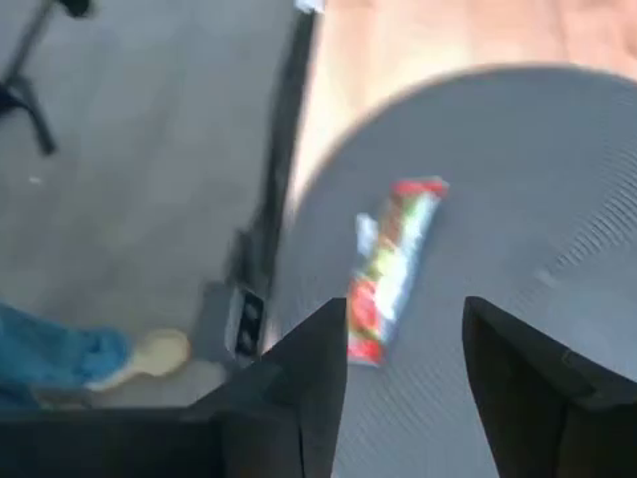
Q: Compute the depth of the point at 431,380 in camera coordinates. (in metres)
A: 0.264m
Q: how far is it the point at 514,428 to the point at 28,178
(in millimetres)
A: 1759mm
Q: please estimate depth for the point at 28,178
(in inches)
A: 59.5in
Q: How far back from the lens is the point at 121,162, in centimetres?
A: 144.8cm
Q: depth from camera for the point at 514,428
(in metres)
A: 0.072m
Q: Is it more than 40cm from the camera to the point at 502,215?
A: no
